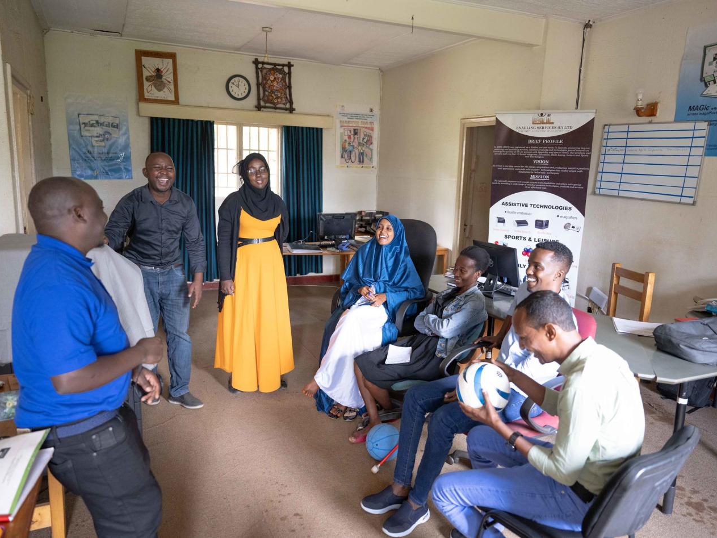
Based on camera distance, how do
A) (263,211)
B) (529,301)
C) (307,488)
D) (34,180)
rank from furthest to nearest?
(34,180) > (263,211) > (307,488) > (529,301)

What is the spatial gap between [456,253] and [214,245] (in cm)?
289

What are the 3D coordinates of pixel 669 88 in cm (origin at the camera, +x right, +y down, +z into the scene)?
(224, -130, 366)

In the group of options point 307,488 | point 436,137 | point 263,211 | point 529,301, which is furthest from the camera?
point 436,137

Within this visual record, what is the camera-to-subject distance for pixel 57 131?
5230mm

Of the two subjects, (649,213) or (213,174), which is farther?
(213,174)

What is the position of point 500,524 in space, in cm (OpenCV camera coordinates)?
(48, 86, 170)

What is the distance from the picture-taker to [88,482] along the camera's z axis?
135 centimetres

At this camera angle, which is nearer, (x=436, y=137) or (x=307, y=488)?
(x=307, y=488)

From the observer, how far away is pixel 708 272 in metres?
3.50

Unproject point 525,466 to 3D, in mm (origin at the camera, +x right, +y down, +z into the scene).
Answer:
(578, 679, 1746)

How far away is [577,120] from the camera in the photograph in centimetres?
401

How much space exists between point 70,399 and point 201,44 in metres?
5.18

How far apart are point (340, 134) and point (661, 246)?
13.5ft

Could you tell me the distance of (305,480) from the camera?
256 centimetres

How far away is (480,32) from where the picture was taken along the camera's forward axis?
159 inches

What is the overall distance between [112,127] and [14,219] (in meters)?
2.97

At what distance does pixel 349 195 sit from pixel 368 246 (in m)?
3.62

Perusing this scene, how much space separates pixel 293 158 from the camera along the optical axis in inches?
251

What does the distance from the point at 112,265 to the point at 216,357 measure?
4.92ft

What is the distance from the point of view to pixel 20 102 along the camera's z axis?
12.0ft

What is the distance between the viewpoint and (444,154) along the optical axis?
5.53m

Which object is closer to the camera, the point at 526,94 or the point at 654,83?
the point at 654,83
